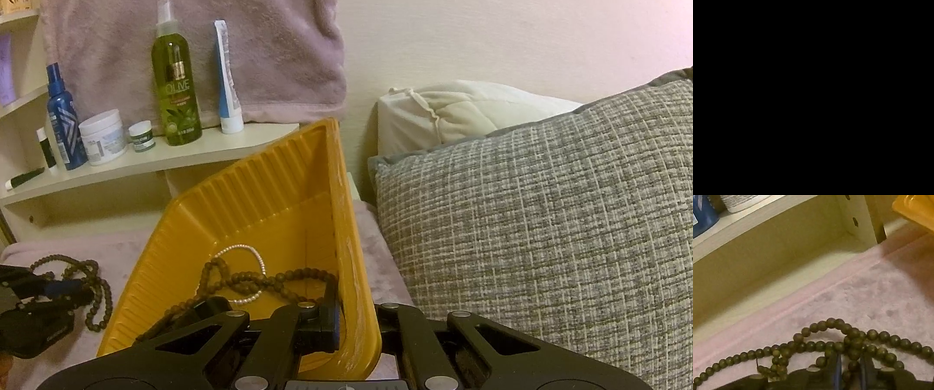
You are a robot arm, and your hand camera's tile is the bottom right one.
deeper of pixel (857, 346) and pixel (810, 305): pixel (810, 305)
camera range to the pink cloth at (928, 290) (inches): 7.2
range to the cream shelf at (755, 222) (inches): 8.0
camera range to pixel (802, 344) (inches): 7.4
